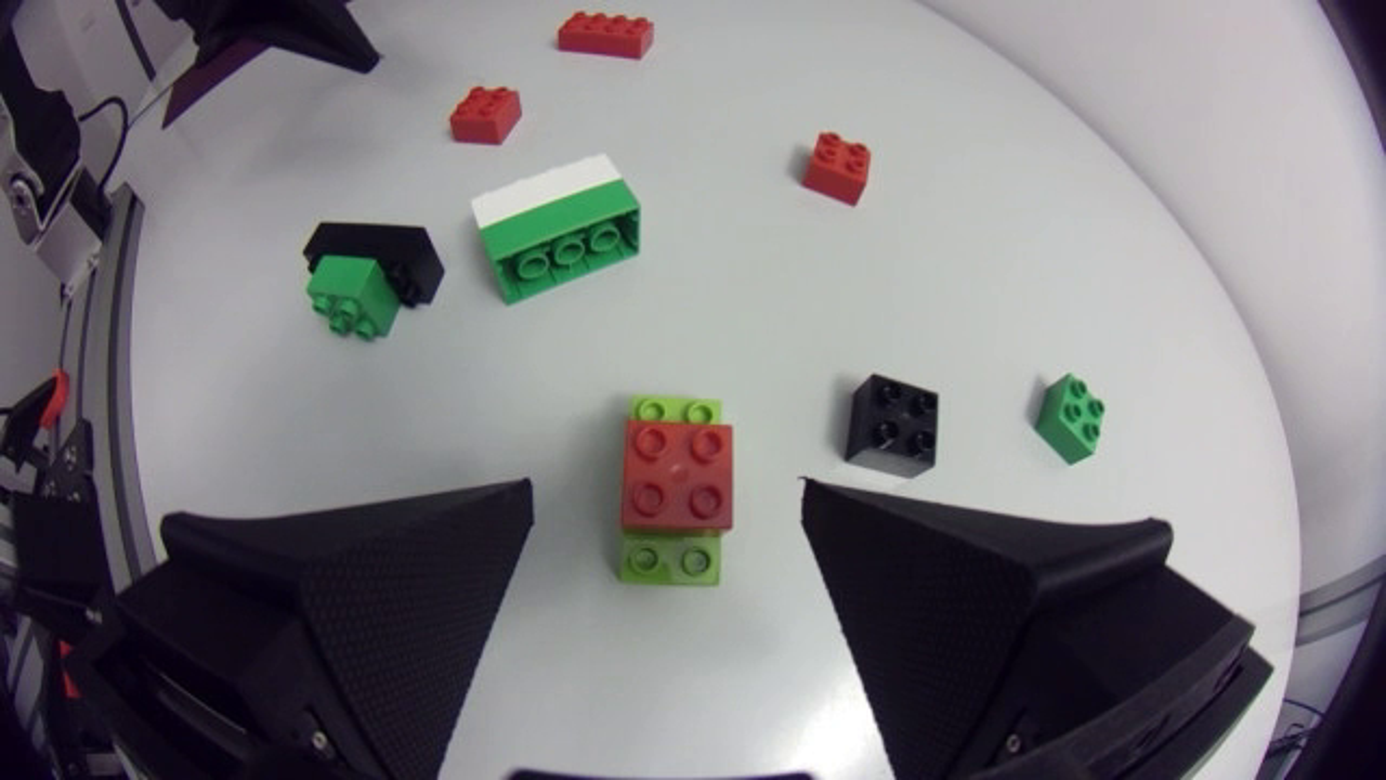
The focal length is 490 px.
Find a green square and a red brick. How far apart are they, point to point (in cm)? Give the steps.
Green square: at (665, 560), depth ≈ 14.3 cm
Red brick: at (839, 163), depth ≈ 23.3 cm
Difference in the image plane ≈ 18.8 cm
Depth difference = 23.3 − 14.3 = 9.0 cm
Total distance = √(difference in the image plane² + depth difference²) = √(18.8² + 9.0²) = 20.8 cm
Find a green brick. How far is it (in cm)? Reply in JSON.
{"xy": [354, 295], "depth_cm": 16.4}
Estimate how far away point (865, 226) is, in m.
0.240
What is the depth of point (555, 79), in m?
0.283
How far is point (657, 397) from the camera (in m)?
0.167
